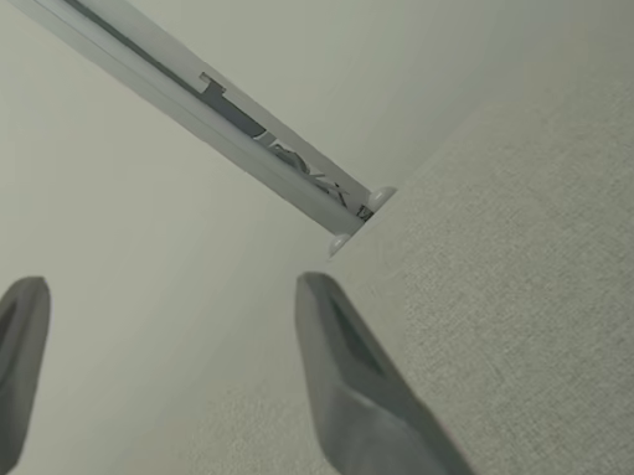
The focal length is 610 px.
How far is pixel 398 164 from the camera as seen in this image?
792mm

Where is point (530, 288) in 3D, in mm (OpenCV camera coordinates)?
(95, 24, 312)

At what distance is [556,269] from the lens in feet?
1.009

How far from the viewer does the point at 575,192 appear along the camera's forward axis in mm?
333

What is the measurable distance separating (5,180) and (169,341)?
0.313 m

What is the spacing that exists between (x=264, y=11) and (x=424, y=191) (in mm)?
343

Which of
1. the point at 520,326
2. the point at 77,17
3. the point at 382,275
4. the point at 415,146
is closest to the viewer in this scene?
the point at 520,326

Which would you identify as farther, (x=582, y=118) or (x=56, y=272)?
(x=56, y=272)

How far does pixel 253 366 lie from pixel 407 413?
41.0 centimetres

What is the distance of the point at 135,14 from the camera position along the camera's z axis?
0.658 m

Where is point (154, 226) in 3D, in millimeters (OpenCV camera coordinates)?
(-206, -14, 759)

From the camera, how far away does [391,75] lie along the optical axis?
29.07 inches

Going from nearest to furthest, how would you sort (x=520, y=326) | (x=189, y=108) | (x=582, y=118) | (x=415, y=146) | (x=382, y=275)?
(x=520, y=326) → (x=582, y=118) → (x=382, y=275) → (x=189, y=108) → (x=415, y=146)

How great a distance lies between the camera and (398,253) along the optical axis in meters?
0.422

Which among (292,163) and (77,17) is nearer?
(77,17)

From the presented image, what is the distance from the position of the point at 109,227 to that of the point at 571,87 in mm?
541

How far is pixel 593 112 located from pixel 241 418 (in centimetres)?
28.7

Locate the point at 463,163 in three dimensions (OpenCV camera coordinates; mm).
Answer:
(92, -49, 435)

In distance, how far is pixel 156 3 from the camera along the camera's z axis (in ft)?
2.151

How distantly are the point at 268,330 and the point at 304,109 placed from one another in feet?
1.070

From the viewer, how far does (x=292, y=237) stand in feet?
2.627

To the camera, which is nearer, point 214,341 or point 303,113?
point 303,113

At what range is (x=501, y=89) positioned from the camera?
46.4 cm
